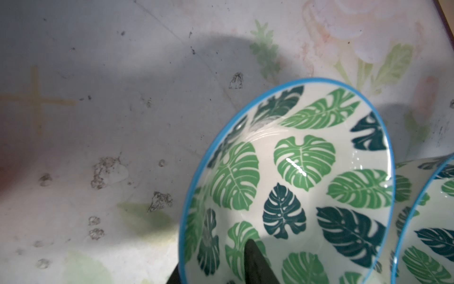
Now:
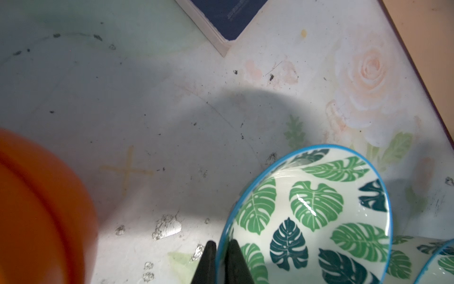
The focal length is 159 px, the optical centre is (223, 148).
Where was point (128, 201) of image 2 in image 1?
[47, 142]
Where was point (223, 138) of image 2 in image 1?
[167, 53]
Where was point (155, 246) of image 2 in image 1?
[98, 197]
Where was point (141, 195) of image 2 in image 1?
[64, 133]
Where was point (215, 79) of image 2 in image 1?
out of view
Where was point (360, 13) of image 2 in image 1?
out of view
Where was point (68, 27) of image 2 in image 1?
out of view
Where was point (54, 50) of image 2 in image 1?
out of view
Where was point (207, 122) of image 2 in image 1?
[139, 31]
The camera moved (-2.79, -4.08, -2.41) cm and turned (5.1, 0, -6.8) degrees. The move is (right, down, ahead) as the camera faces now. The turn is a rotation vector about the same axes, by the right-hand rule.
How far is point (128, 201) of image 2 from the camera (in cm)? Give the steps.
In image 1: (47, 142)
Lens distortion: small
Corrected for the turn = (47, 142) rotated by (-5.1, 0, 6.8) degrees = (49, 135)
Parallax in x = 49 − 128 = -79 px
Pixels from centre = 49 − 223 = -174 px
Depth = (focal length × move right − pixels from centre × move ahead) ÷ parallax = (159 × (-2.79) − (-174) × (-2.41)) ÷ (-79) = (-443.61 − 419.34) ÷ (-79) = -862.95 ÷ (-79) = 10.9 cm
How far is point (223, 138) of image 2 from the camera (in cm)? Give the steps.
In image 1: (167, 53)
Lens distortion: small, but non-square pixels can throw off triangulation
Estimated depth ≈ 12.3 cm
